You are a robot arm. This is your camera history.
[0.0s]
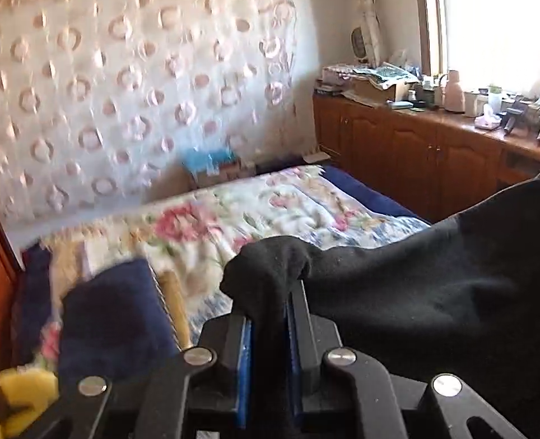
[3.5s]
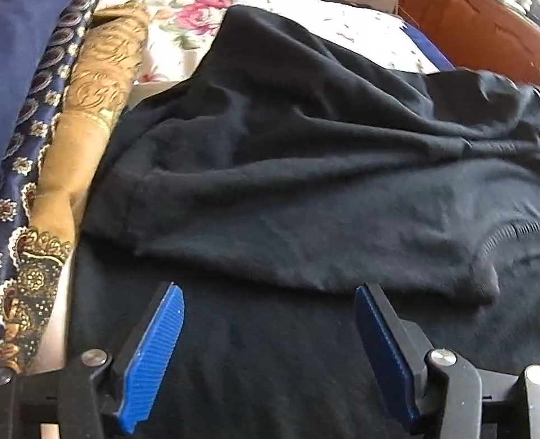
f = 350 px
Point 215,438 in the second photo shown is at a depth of 0.3 ft.
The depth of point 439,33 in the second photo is 5.0 ft.
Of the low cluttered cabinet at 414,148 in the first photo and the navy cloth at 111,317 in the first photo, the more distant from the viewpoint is the low cluttered cabinet.
